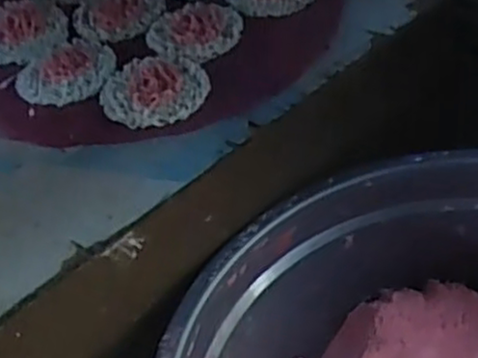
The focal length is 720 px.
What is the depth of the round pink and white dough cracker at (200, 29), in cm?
59.2
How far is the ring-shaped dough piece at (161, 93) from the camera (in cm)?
54.6
